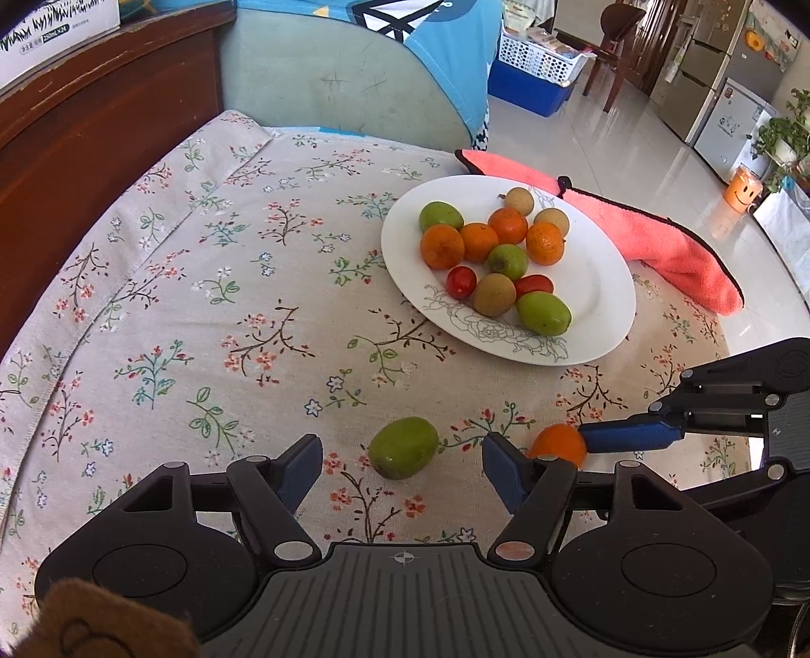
Query: Can you see whether the pink cloth located at (658, 243) or the loose green fruit located at (403, 446) is farther from the camera?
Result: The pink cloth, I'd say.
Query: Width of the loose green fruit located at (403, 446) please.
Result: Roughly 35 millimeters.
Query: Hey, which is nearer the camera, the white plate located at (598, 299) or the green-blue cushion located at (343, 86)?
Result: The closer one is the white plate.
